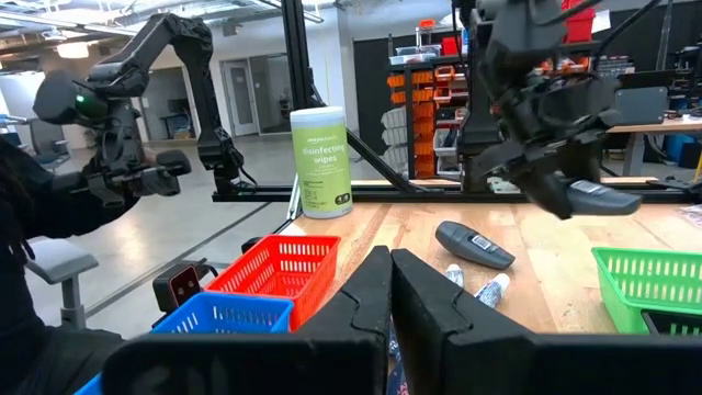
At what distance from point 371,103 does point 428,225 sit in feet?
10.609

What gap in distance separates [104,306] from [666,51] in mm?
5228

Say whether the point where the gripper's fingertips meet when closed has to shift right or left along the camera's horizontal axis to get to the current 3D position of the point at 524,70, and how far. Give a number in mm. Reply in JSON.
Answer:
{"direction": "right", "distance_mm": 169}

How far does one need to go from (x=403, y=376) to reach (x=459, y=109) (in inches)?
90.01

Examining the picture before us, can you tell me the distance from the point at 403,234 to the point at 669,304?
346 millimetres

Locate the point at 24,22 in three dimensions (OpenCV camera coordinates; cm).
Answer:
(-371.8, -201.5, 400.9)

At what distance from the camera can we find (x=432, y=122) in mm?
2394

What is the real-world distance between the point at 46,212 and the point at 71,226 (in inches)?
1.42

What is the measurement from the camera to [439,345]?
5.9 cm

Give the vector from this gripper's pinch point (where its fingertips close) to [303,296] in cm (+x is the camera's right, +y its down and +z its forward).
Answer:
(-6.0, 8.0, 25.1)

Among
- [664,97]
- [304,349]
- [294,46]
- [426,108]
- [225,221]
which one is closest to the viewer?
[304,349]

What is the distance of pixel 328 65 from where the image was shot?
4533 mm

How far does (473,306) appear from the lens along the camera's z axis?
2.58 inches

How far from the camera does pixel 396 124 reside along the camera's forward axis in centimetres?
258.6

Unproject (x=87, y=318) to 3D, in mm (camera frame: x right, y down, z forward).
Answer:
(-1327, 596, 1760)

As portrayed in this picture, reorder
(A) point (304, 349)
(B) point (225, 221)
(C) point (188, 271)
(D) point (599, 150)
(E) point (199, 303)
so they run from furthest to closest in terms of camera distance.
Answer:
(B) point (225, 221) → (C) point (188, 271) → (D) point (599, 150) → (E) point (199, 303) → (A) point (304, 349)

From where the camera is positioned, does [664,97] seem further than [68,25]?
No

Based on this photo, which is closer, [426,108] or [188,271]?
[188,271]

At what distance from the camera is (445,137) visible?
2.400m

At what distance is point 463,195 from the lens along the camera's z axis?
0.730 metres

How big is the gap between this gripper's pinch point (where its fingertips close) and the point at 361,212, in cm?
62.3

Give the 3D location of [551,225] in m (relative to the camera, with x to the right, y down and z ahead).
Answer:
(0.332, 0.043, 0.589)

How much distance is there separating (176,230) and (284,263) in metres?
2.739

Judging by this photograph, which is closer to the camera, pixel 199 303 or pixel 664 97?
pixel 199 303

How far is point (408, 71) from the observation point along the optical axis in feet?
7.749

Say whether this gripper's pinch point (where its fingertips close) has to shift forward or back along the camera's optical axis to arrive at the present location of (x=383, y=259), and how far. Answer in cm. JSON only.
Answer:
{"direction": "back", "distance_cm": 1.8}

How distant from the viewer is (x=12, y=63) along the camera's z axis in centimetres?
418.5
